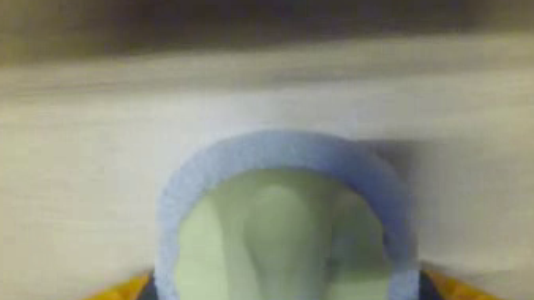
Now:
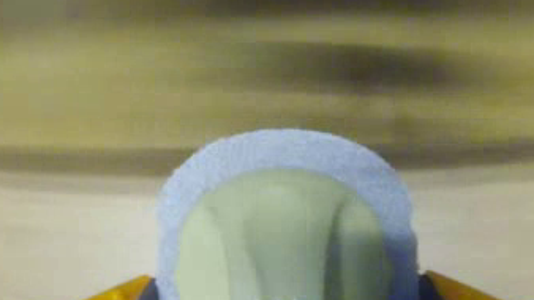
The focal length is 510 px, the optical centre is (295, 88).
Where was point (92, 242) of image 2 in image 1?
out of view
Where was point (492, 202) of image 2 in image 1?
out of view
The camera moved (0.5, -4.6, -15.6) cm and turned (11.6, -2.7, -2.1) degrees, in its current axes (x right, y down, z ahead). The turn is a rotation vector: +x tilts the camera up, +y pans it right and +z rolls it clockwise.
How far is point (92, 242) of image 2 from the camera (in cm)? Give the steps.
In image 1: out of view, so can't triangulate
Depth by eye ≈ 28.7 cm
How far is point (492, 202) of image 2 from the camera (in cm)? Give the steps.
In image 1: out of view, so can't triangulate
Depth by eye ≈ 30.0 cm
